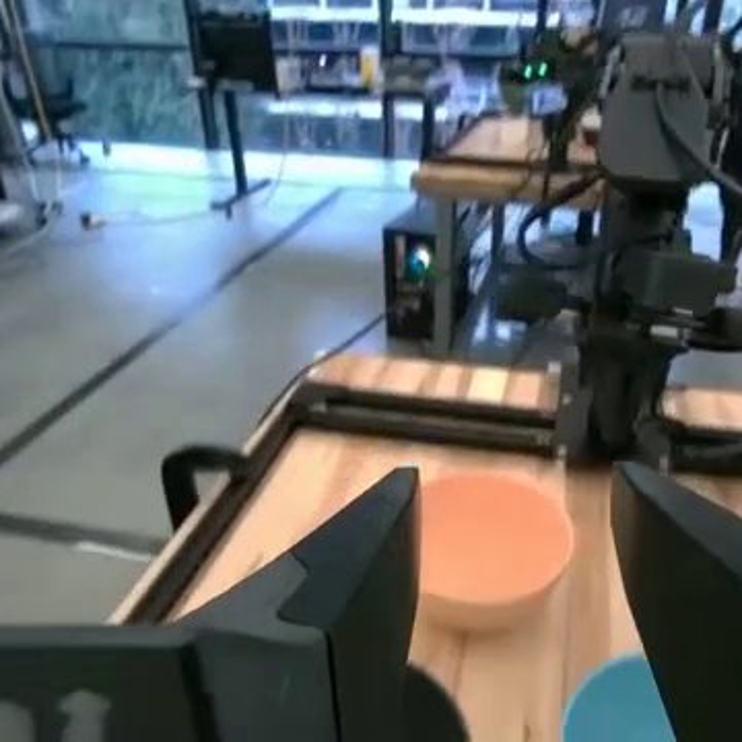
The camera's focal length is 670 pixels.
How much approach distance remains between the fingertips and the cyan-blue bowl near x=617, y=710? 23.7 cm
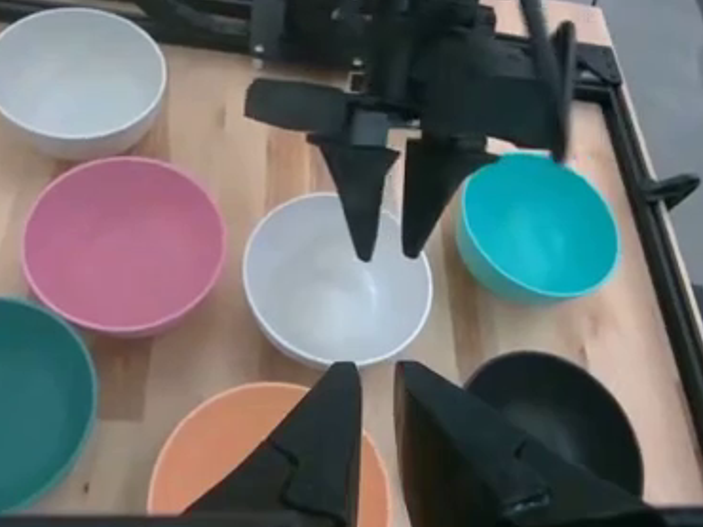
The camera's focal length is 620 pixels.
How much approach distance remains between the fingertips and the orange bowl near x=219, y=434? 26.2 cm
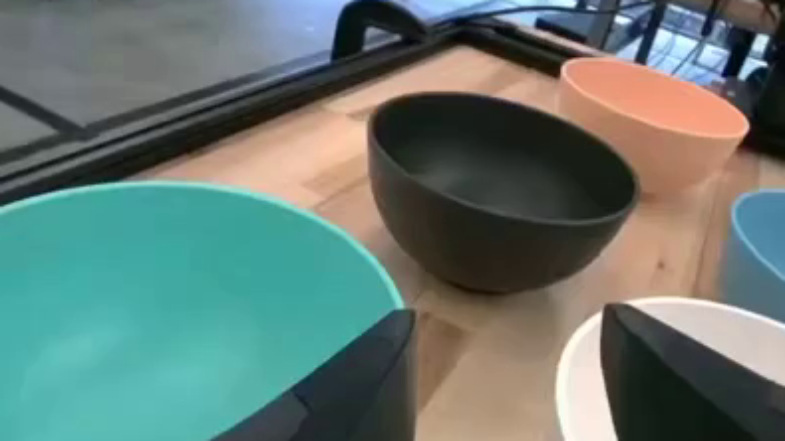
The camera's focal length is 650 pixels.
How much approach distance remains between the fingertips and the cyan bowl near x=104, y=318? 11.3 cm
